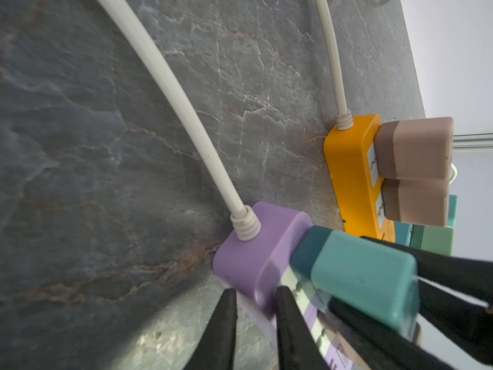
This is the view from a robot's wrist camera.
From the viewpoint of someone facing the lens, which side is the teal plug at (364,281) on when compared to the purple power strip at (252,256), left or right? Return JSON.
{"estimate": "left"}
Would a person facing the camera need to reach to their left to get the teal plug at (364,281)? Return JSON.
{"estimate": "yes"}
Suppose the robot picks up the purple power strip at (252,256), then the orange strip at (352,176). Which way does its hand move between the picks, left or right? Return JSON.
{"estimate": "right"}
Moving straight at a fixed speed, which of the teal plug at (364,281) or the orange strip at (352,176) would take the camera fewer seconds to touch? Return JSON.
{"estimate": "the teal plug"}
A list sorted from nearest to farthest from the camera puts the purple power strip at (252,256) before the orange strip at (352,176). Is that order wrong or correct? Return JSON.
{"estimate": "correct"}
